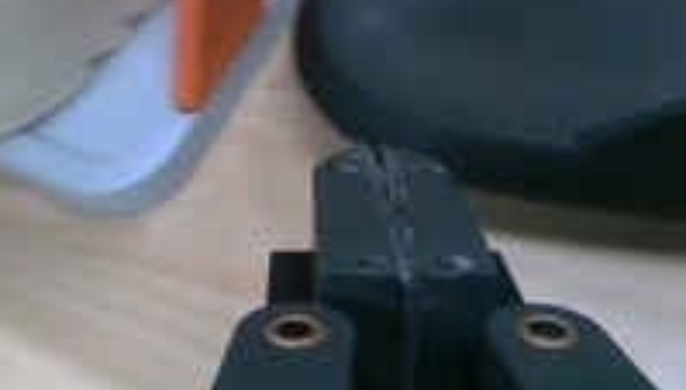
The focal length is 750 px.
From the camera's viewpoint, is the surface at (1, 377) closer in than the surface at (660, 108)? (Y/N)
N

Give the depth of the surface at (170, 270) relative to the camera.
18.4 cm

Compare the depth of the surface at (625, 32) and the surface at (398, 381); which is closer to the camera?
The surface at (398, 381)

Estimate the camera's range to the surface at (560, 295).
16.4 cm

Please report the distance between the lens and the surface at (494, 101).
15.9 cm

